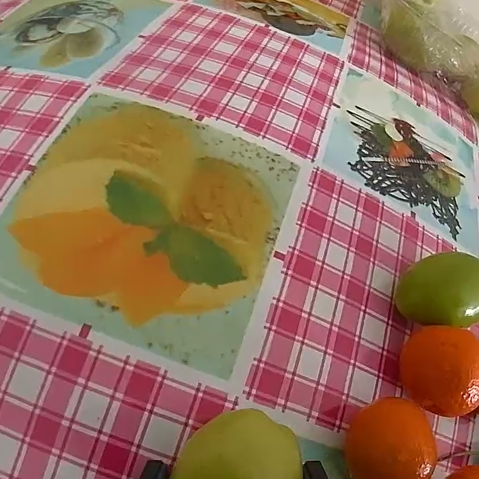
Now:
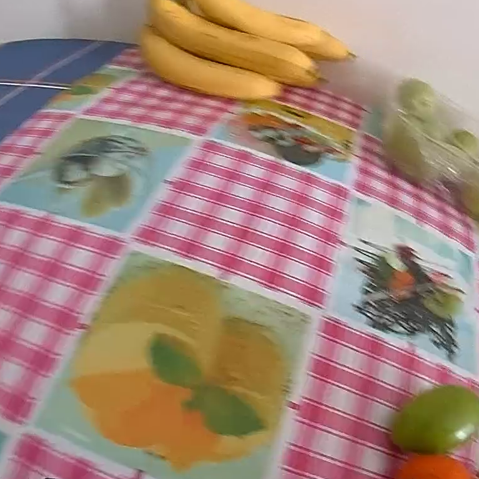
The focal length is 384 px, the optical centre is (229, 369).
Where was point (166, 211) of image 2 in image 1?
[137, 60]
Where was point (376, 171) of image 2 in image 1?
[371, 52]
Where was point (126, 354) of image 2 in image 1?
[78, 193]
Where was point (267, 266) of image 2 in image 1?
[251, 114]
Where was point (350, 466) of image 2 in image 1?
[349, 334]
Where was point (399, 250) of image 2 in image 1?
[396, 122]
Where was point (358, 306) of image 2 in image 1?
[353, 164]
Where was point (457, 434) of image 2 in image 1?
[468, 310]
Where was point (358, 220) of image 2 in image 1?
[352, 88]
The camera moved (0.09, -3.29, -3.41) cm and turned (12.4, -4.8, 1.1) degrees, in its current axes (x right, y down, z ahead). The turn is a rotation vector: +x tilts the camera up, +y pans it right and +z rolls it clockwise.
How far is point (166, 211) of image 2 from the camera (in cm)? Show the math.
Match in image 1: (137, 60)
Lens distortion: too large to triangulate
Depth by eye ≈ 23.4 cm
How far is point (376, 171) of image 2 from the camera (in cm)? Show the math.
Match in image 1: (371, 52)
Lens distortion: too large to triangulate
Depth by eye ≈ 29.2 cm
